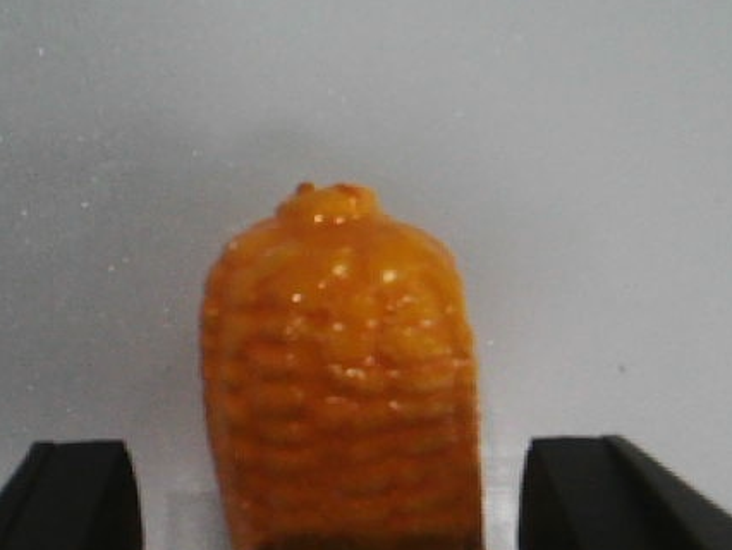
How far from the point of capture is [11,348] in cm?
14.9

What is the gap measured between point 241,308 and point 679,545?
0.209 feet

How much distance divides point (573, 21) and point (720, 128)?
1.45 inches

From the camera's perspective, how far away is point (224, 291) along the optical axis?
4.90 inches

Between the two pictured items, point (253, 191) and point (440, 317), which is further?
point (253, 191)

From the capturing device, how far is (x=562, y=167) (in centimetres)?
16.8

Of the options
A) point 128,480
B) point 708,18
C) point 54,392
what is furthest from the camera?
point 708,18

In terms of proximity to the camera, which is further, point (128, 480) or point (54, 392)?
point (54, 392)

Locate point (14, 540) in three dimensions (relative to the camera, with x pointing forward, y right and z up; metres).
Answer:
(0.088, -0.037, -0.028)

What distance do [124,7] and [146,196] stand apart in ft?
0.11

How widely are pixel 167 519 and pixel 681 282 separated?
11.1 cm

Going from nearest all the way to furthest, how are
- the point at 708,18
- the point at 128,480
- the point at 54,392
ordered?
the point at 128,480 < the point at 54,392 < the point at 708,18

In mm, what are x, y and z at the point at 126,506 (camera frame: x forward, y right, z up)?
(108, -31, -30)

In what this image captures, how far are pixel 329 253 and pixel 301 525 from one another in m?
0.04

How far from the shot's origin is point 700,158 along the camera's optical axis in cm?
17.4

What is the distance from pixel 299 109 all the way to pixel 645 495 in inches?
3.64

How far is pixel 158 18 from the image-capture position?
0.15m

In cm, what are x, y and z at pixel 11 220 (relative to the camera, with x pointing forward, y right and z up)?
(14.8, -6.4, 1.0)

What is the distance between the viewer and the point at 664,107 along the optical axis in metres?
0.17

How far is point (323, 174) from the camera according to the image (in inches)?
6.25

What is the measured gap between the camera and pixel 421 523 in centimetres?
12.1

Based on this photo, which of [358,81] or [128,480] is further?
[358,81]

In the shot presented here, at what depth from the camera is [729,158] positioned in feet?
0.57
